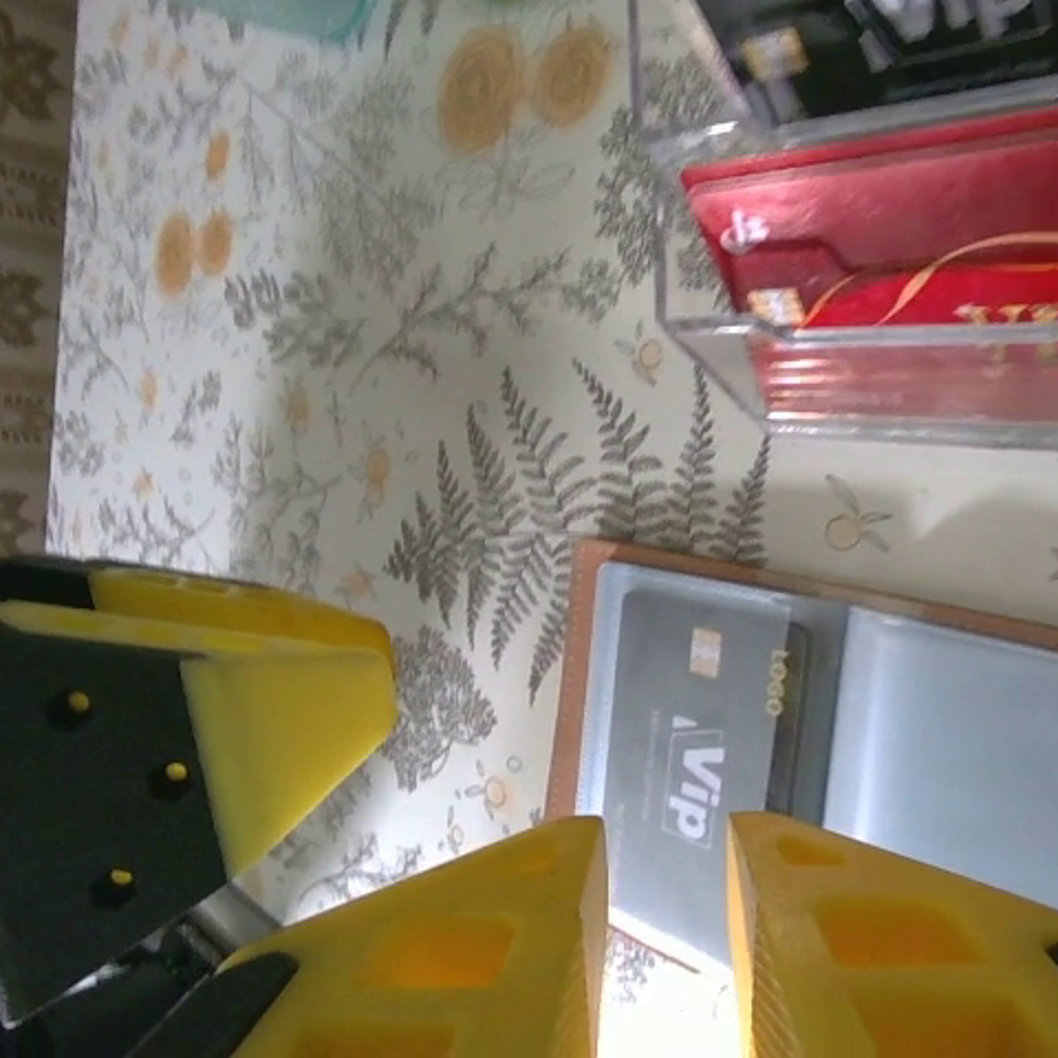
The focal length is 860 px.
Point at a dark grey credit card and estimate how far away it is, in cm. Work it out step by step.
Location: (706, 673)
Opposite edges: (676, 956), (717, 603)
Size in pixels = √((717 - 676)² + (956 - 603)²) = 355 px
Actual size ≈ 9.0 cm
Distance from the camera = focal length · actual size / size in pixels = 860 · 9.0 / 355 = 21.8 cm
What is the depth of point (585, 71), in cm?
24.7
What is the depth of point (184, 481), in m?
0.400
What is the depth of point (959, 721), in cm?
17.3
